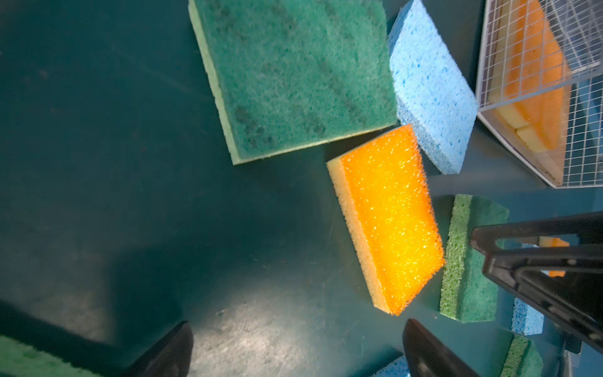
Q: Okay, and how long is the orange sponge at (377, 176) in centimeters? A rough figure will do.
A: Estimated 11 centimetres.
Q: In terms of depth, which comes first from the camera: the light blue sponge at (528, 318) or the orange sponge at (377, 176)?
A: It looks like the orange sponge is nearer.
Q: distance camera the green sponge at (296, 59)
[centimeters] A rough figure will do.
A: Maybe 11 centimetres.
